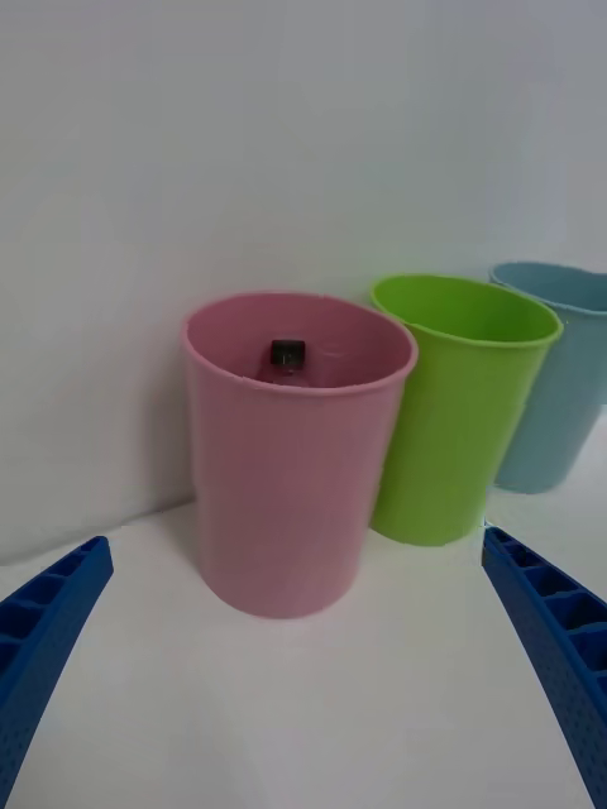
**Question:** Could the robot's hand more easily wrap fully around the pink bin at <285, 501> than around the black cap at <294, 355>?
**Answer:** no

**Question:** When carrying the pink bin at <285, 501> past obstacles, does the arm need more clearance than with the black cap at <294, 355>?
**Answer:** yes

